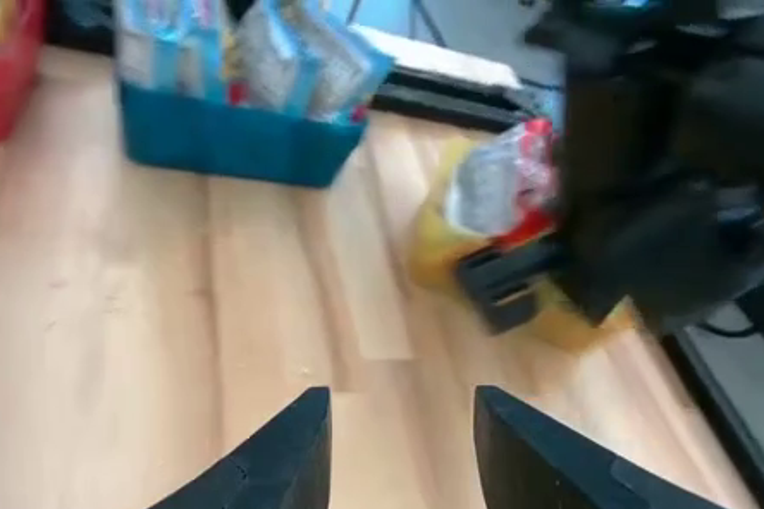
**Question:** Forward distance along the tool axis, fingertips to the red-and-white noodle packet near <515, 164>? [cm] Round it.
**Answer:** 29 cm.

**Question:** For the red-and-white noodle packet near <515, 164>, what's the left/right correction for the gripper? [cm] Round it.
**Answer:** 10 cm to the right.

